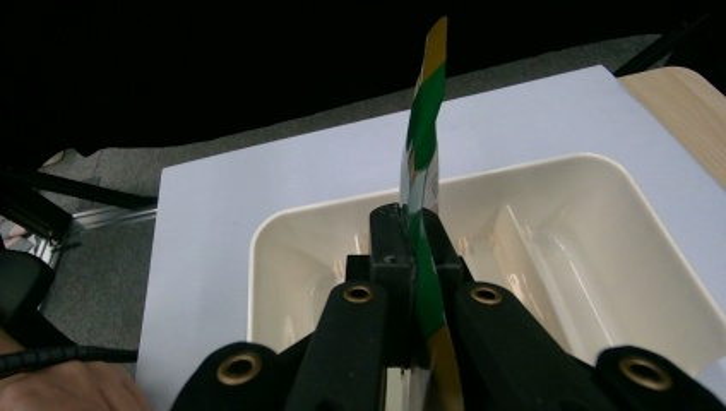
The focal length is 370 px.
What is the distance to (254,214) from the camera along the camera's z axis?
35.9 centimetres

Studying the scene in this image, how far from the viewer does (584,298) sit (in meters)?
0.271

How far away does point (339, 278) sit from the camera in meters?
0.307

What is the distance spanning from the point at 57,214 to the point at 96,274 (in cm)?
26.9

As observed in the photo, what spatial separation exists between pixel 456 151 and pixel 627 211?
0.551 feet

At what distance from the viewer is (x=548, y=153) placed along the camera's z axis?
35.1 centimetres

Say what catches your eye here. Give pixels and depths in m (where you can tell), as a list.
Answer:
- tray (600,197): 0.246 m
- pouch (425,112)

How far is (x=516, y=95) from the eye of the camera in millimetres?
398

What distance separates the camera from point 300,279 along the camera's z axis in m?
0.286

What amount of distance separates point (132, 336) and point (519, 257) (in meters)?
1.096

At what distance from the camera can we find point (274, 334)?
229 mm

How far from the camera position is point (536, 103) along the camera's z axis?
0.387m

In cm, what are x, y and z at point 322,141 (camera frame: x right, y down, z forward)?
(-4.2, -6.8, 39.8)

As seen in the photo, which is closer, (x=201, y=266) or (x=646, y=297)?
(x=646, y=297)

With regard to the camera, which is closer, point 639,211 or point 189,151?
point 639,211

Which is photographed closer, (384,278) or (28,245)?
(384,278)

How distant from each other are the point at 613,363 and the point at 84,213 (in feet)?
5.165

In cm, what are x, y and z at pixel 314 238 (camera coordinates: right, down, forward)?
(-3.5, 2.4, 26.9)
